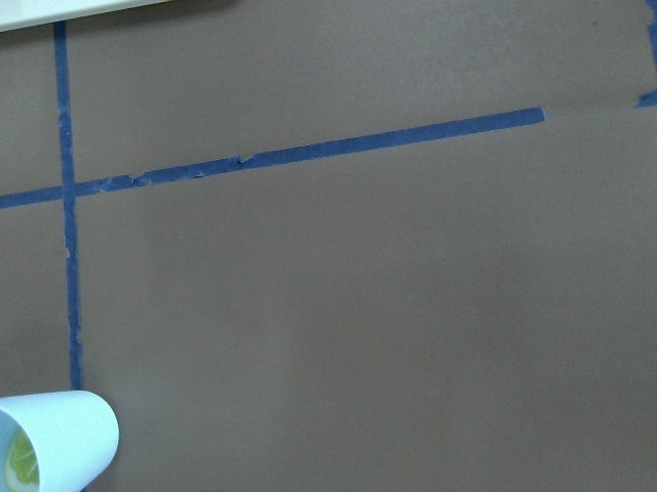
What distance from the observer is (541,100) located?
0.292m

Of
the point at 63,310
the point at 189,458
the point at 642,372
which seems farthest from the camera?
the point at 63,310

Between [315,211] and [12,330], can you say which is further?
[12,330]

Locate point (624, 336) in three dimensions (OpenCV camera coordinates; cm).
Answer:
(16.9, 5.3, 27.2)

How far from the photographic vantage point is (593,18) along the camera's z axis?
291 millimetres

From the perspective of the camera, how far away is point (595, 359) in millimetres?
273

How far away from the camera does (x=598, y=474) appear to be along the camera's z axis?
0.876 ft

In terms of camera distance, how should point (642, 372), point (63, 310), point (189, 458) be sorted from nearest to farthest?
point (642, 372) < point (189, 458) < point (63, 310)

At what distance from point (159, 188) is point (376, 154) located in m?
0.150

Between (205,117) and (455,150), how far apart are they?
16.9 centimetres

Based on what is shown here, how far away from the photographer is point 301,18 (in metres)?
0.322

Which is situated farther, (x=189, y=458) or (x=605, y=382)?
(x=189, y=458)

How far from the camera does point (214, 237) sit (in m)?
0.317

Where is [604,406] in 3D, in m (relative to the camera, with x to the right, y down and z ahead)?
(0.157, 0.093, 0.270)

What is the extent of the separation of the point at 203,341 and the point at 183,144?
0.136m

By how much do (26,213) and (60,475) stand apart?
18.9 centimetres

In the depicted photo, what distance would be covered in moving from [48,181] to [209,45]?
152 millimetres

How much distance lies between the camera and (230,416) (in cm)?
30.4

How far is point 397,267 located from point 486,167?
0.082 meters

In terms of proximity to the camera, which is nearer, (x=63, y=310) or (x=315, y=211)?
(x=315, y=211)

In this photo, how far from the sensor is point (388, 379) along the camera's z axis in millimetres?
291

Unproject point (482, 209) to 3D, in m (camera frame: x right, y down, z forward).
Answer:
(0.094, -0.021, 0.291)

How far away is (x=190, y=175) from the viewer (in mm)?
324
